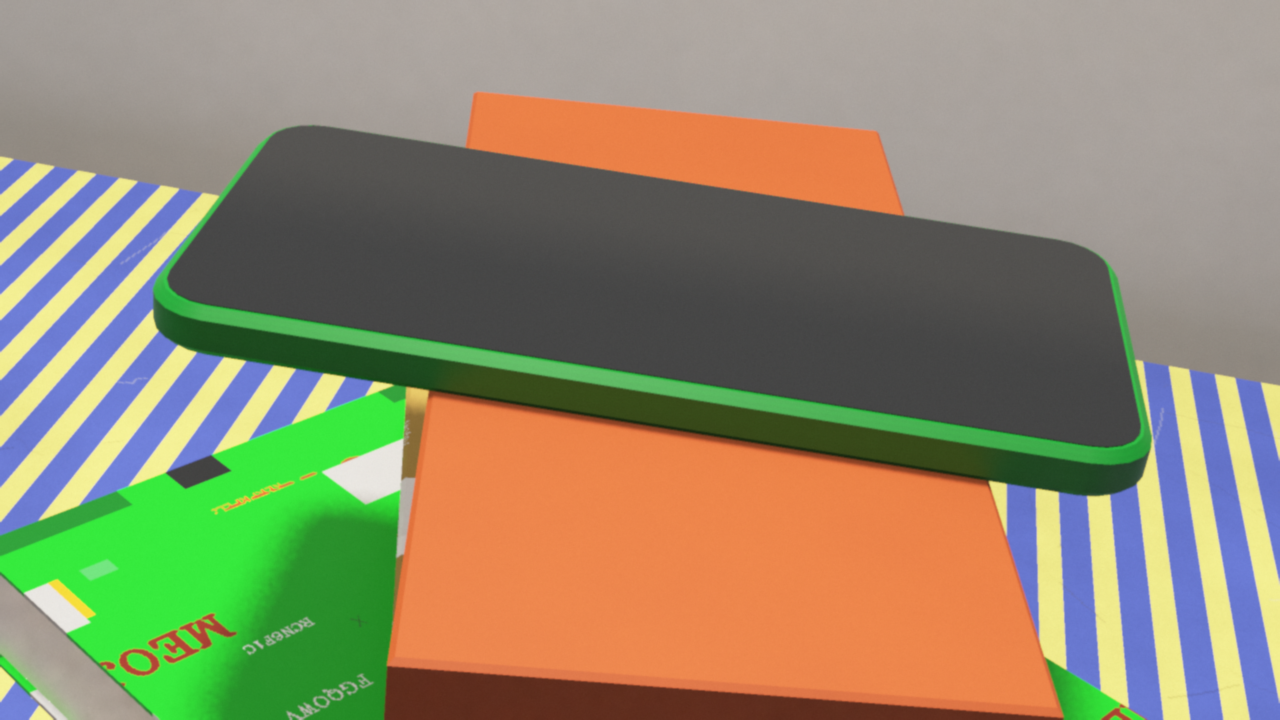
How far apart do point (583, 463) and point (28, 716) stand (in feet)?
0.721

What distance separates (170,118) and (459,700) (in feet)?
1.652

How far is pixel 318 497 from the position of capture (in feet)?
1.256

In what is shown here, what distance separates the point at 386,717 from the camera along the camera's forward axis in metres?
0.227

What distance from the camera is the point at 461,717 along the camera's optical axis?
0.228m

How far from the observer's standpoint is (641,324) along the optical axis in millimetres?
283

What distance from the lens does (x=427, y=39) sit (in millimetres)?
658

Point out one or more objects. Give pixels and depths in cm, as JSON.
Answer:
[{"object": "phone", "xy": [668, 308], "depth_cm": 28.9}]

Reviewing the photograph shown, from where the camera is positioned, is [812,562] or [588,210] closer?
[812,562]

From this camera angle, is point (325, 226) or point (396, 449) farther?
point (396, 449)

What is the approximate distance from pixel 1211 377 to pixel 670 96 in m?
0.205

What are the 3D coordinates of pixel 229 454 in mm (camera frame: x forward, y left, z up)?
(392, 85, -20)

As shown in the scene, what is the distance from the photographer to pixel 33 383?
54.7cm

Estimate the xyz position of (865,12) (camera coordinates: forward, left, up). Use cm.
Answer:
(62.8, -7.4, 11.5)

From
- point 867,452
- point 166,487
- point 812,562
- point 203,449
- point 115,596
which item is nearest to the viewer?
point 812,562

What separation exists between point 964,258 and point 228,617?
14.7 centimetres

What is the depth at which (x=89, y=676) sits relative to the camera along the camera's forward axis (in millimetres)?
341

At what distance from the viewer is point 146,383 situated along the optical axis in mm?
554
